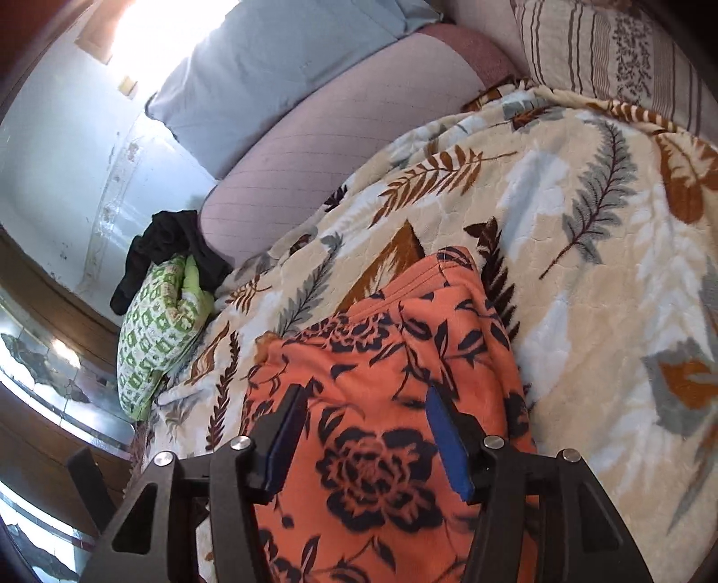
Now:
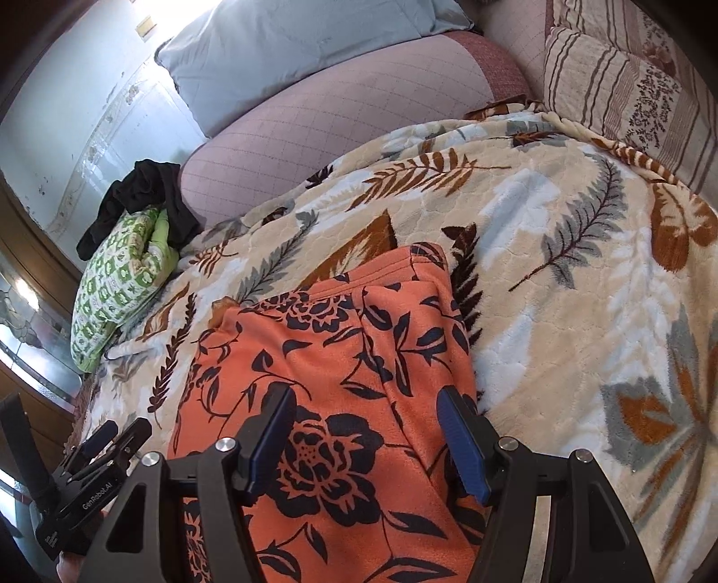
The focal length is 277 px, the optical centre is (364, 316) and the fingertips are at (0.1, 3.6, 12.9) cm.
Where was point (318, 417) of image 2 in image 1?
[373, 435]
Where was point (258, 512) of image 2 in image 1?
[325, 531]
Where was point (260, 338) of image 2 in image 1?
[308, 367]
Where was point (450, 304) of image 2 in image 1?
[484, 304]
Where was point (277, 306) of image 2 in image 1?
[319, 332]
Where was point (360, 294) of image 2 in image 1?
[396, 309]
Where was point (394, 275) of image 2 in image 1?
[426, 285]
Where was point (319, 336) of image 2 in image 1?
[364, 356]
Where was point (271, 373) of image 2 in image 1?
[322, 399]
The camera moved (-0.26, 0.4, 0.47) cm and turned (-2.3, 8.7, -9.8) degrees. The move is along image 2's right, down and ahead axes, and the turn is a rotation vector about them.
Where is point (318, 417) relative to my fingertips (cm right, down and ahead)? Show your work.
Match in image 1: (373, 435)
Lens distortion: small
Corrected for the turn = (373, 435) rotated by (2.3, -8.7, 9.8) degrees = (312, 420)
Disparity in x = 312 − 318 = -6 px, too small to triangulate
Depth by eye ≈ 13.5 cm
Right of the camera ≈ -2.4 cm
Down from the camera ≈ 5.2 cm
Offset = (right, down, depth) − fingertips = (-2.4, 5.2, 13.5) − (0.1, 3.6, 12.9) = (-2.5, 1.6, 0.6) cm
Between the fingers? maybe
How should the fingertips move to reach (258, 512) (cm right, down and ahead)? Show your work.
Match in image 1: (325, 531)
Lens distortion: too large to triangulate
Depth by eye ≈ 11.8 cm
Right of the camera ≈ -6.0 cm
Down from the camera ≈ 11.1 cm
Offset = (right, down, depth) − fingertips = (-6.0, 11.1, 11.8) − (0.1, 3.6, 12.9) = (-6.1, 7.5, -1.1) cm
Between the fingers? no
